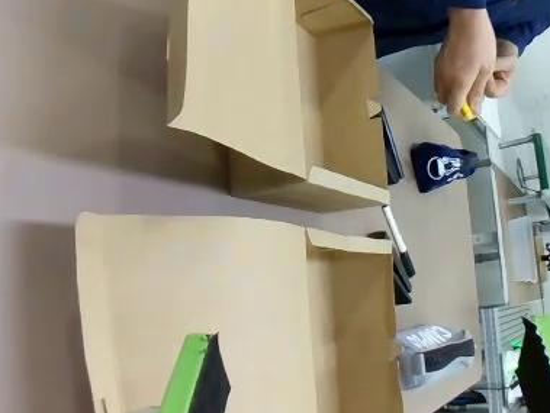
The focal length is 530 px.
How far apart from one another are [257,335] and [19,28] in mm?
275

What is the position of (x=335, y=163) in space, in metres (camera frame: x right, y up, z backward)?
(0.074, 0.053, -0.640)

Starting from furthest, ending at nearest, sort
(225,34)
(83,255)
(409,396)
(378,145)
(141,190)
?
1. (409,396)
2. (378,145)
3. (141,190)
4. (225,34)
5. (83,255)

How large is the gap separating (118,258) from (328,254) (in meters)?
0.334

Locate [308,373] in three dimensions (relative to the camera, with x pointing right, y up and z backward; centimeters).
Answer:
(2.4, -13.3, -40.4)

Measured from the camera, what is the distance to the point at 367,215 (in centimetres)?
72.3

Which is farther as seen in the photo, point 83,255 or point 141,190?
point 141,190

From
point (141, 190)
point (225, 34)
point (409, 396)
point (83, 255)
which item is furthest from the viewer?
point (409, 396)

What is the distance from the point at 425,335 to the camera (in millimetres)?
761

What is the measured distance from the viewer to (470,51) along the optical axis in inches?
23.79

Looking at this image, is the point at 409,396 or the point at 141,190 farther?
the point at 409,396

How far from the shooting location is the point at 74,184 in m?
0.357

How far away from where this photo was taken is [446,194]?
1.036m

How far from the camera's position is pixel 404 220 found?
2.711 feet

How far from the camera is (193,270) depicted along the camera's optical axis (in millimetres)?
336

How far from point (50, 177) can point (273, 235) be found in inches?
6.69

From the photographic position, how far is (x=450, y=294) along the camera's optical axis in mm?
972

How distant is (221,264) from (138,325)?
0.076 m

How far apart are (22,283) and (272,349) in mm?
181

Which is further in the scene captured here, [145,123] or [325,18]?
[325,18]

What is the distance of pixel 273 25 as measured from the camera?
42.3 cm

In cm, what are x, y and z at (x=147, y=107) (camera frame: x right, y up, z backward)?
(-10.6, 8.0, -42.2)

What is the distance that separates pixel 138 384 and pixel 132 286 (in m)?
0.058
